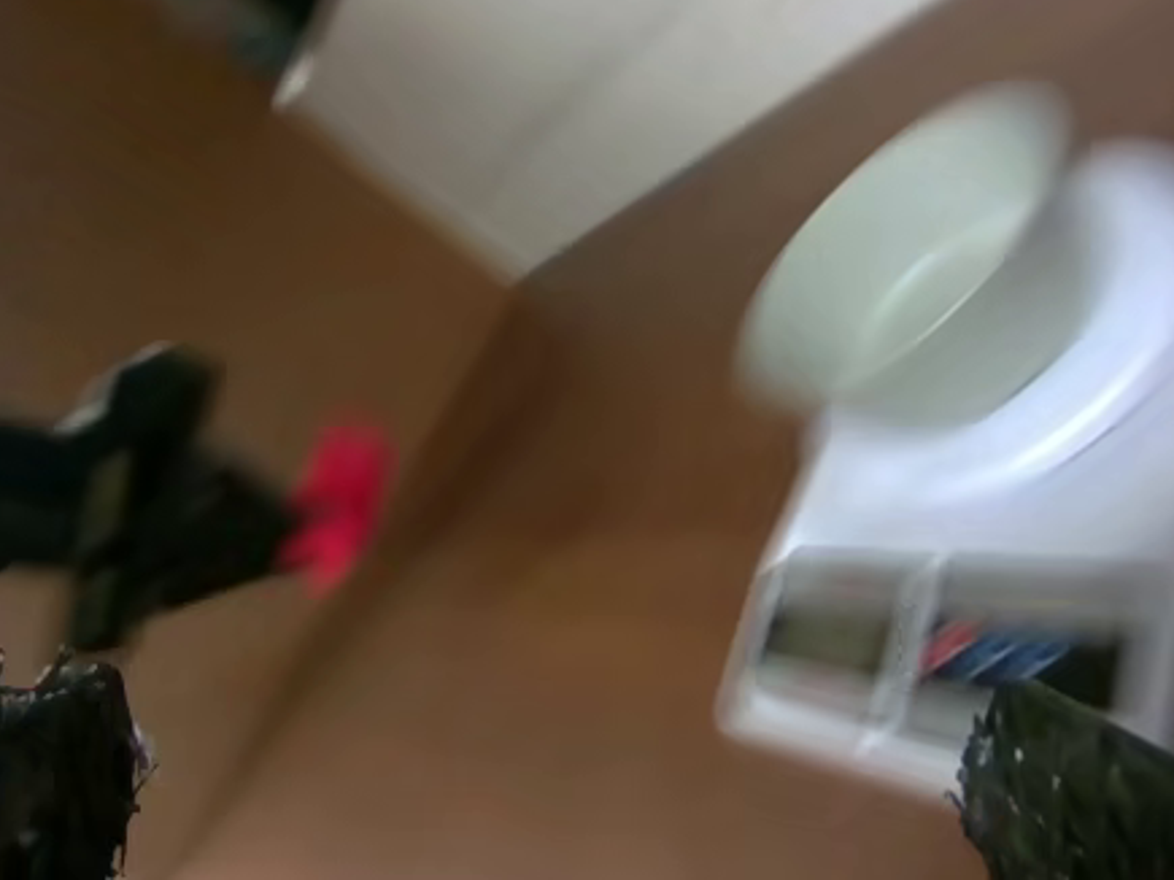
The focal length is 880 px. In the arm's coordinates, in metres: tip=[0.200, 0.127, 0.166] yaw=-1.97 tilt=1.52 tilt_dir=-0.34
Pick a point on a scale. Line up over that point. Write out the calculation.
Scale: at (999, 543)
Going straight down, the gripper lands: below the image
Offset right in the image ≈ 0.014 m
Offset up in the image ≈ 0.142 m
Image right, in the arm's axes = (cos(yaw), sin(yaw)) = (cos(-1.97), sin(-1.97)) = (-0.389, -0.921)
Image up, in the arm's axes = (-sin(yaw), cos(yaw)) = (0.921, -0.389)
Move = offset right × image right + offset up × image up = 0.014 × (-0.389, -0.921) + 0.142 × (0.921, -0.389) = (0.125, -0.068) m
Goal = tip + move = (0.200, 0.127) + (0.125, -0.068) = (0.325, 0.059) m
Length of the move = √(0.125² + (-0.068)²) = 0.142 m
Lined up before moving (within 0.02 m)? 0.142 ≥ 0.02, so no
